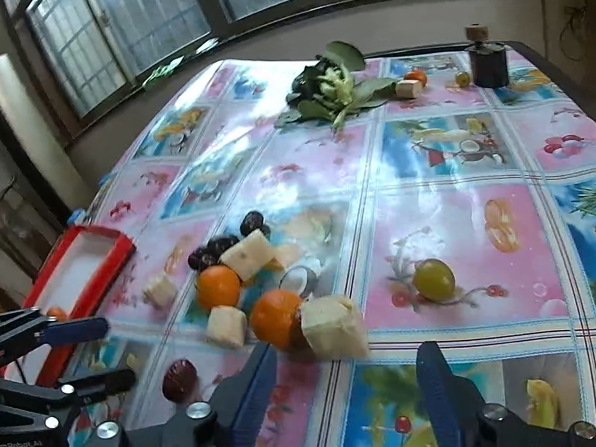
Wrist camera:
**Relative to the orange at (218,283), which way is the green fruit at (434,281) in the photo: right or left?
(1) left
(2) right**
(2)

**Assess: is the green fruit at (434,281) too wide for a finger spread of 6 cm?
(1) Yes
(2) No**
(2)

